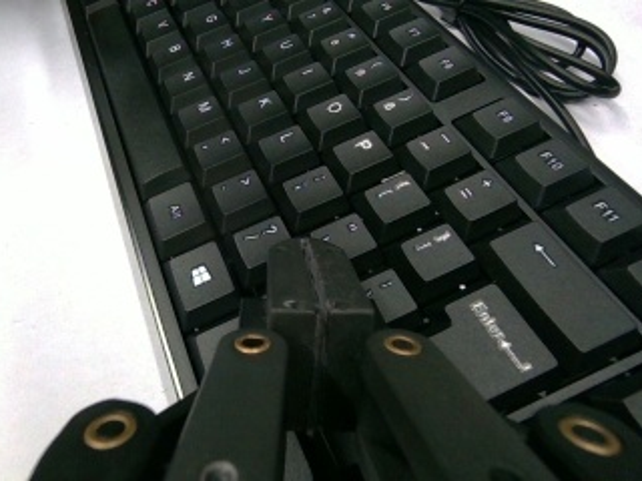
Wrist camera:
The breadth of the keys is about 1.7 cm.
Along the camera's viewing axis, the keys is 13.0 cm out.
